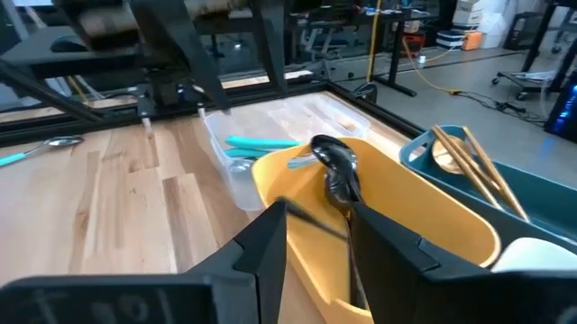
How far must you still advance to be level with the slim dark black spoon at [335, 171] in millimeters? roughly 207 mm
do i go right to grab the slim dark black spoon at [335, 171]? yes
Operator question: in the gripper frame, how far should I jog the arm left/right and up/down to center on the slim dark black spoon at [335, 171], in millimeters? 35 mm right, 70 mm down
